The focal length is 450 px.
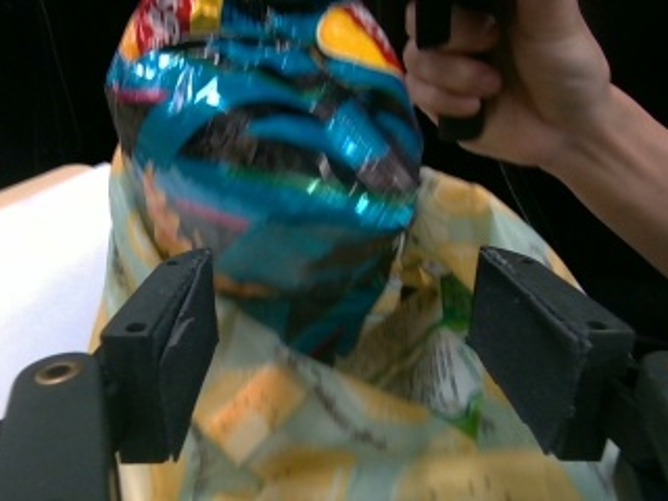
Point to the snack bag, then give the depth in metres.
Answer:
[266, 157], 0.126 metres

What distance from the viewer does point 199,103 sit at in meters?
0.13

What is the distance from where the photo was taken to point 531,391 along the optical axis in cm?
8.4

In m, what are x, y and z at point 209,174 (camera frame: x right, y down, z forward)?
(-0.036, -0.022, 0.128)

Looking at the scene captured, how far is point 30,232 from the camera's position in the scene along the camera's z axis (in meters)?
0.42

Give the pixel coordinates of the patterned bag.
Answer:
(328, 416)

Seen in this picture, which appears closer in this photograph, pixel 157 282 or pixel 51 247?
pixel 157 282

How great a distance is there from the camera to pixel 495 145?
0.841 feet

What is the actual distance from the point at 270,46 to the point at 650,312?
0.37 metres

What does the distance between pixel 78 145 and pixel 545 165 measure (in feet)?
4.83

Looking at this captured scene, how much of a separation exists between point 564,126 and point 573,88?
0.084 ft

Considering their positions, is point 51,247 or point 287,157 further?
point 51,247

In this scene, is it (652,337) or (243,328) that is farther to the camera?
(652,337)

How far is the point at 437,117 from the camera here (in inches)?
9.77

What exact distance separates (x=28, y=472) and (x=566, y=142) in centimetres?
27.0

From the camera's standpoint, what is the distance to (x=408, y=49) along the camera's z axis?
231mm

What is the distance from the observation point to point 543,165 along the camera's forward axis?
0.26 m

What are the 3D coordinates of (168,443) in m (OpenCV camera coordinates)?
(-0.026, 0.030, 0.069)

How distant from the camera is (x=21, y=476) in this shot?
46mm
